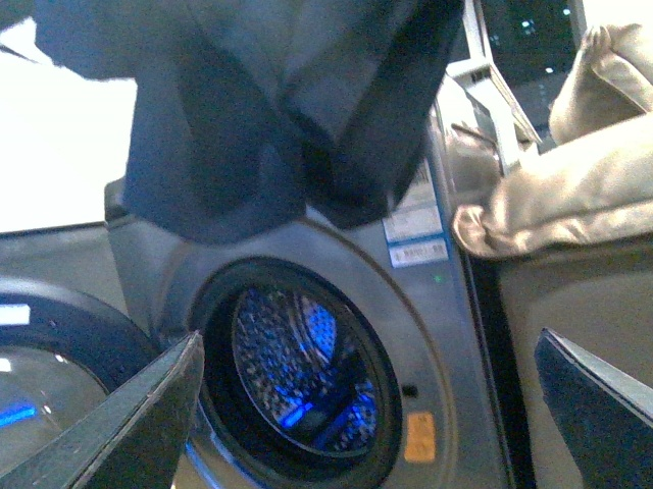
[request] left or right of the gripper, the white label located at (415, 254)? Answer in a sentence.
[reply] For the white label located at (415, 254), it's right.
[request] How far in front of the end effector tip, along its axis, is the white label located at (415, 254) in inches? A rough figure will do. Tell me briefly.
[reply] 12 inches or so.
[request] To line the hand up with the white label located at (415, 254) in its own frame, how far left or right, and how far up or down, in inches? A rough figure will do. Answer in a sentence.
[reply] Move 3 inches right and 6 inches down.
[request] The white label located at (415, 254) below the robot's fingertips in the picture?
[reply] No.
